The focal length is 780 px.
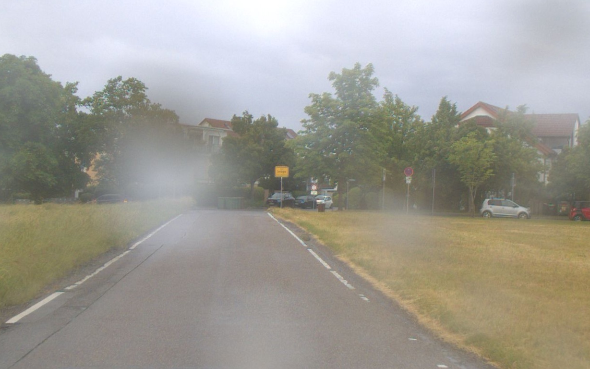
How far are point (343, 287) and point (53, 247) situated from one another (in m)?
5.58

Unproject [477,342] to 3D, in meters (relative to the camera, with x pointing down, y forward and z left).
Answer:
(1.56, 8.11, -1.89)

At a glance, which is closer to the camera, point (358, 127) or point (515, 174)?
point (358, 127)

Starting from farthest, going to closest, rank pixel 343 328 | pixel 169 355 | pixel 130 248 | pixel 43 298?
pixel 130 248
pixel 43 298
pixel 343 328
pixel 169 355

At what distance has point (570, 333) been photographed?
8.29 m

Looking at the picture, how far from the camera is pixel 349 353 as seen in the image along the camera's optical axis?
748 centimetres

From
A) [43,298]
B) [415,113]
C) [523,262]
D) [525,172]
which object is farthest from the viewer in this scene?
[415,113]

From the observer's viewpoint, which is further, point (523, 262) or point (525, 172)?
point (525, 172)

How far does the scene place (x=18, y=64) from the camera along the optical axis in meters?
53.0

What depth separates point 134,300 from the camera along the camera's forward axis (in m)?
11.0

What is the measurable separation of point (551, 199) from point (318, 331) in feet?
213

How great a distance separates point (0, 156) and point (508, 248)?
40607 millimetres

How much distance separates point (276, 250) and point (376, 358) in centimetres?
1190

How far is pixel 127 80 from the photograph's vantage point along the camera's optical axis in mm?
59416

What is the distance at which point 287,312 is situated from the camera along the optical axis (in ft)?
32.4

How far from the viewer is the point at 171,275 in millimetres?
14049

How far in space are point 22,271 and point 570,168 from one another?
55.6m

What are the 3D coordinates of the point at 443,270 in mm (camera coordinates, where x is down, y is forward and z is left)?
(1522, 14600, -2780)

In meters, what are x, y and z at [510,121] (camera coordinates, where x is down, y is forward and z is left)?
(-5.19, 68.40, -18.75)

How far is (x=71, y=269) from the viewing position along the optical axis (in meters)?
15.2

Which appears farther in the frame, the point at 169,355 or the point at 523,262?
the point at 523,262

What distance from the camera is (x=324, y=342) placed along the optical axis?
26.2 ft

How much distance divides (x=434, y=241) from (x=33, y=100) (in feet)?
132
